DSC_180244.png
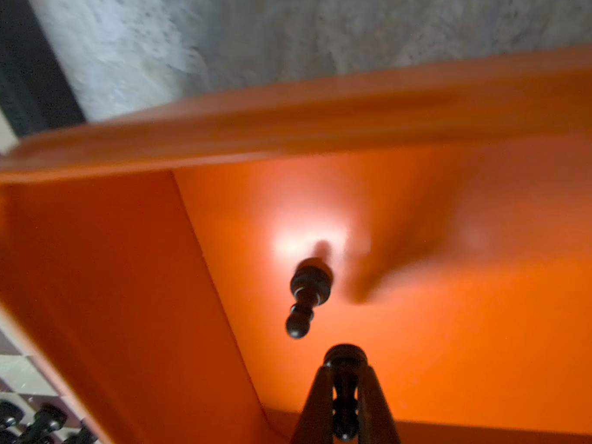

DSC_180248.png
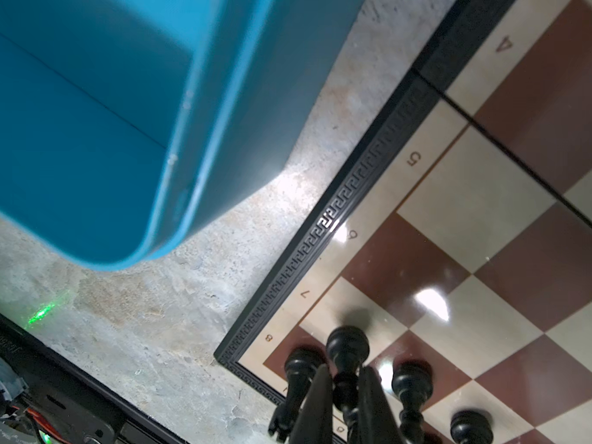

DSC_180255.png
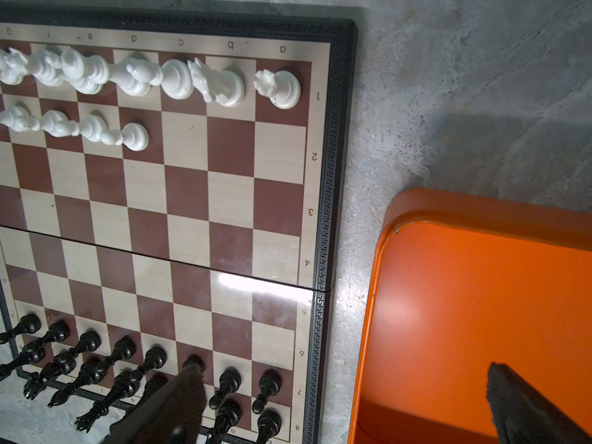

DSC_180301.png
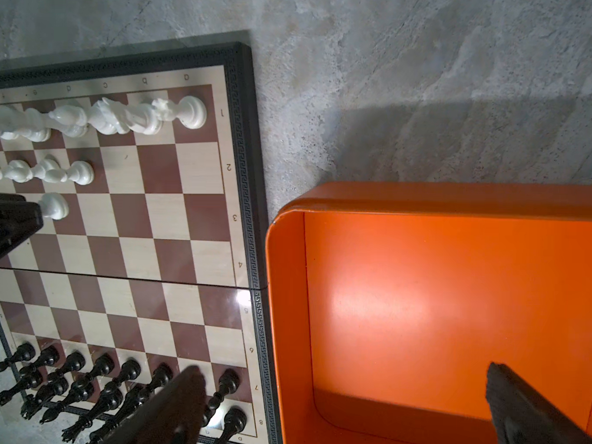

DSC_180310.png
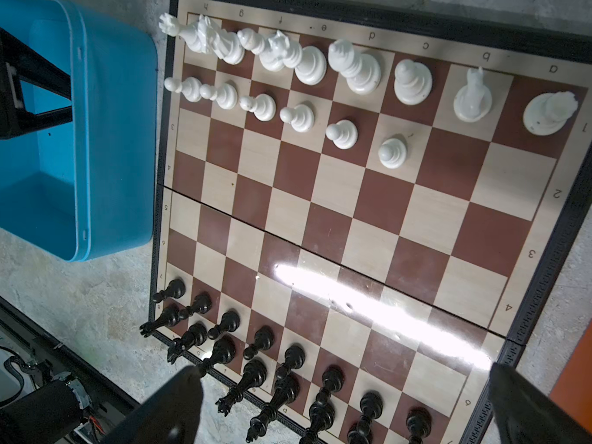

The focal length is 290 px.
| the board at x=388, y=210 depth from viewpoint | 17.2 centimetres |
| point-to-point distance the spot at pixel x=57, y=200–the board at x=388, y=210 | 38.7 centimetres |
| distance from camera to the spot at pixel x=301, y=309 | 21.8 centimetres |
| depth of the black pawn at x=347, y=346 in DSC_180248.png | 10.9 centimetres |
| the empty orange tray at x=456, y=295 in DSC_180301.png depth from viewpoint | 17.2 centimetres |
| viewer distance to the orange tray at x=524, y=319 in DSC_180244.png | 9.8 centimetres |
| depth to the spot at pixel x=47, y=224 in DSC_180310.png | 34.1 centimetres |
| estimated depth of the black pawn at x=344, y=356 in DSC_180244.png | 9.8 centimetres |
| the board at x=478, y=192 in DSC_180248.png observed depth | 7.7 centimetres |
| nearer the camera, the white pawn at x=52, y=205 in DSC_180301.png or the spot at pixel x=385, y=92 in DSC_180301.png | the spot at pixel x=385, y=92 in DSC_180301.png |
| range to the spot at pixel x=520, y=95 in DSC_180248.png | 6.4 centimetres |
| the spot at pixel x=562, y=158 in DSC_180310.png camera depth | 12.3 centimetres |
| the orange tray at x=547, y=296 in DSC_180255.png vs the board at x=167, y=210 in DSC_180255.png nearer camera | the orange tray |
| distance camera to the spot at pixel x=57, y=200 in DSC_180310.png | 38.4 centimetres |
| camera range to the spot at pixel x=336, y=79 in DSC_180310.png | 17.5 centimetres |
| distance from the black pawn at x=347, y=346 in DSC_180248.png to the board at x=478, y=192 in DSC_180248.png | 6.8 centimetres |
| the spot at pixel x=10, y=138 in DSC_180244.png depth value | 10.8 centimetres |
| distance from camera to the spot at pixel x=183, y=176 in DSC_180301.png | 21.0 centimetres |
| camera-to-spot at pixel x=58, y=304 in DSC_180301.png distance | 29.2 centimetres |
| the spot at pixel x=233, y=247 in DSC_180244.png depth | 12.0 centimetres |
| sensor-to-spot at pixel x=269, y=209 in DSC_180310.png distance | 21.6 centimetres |
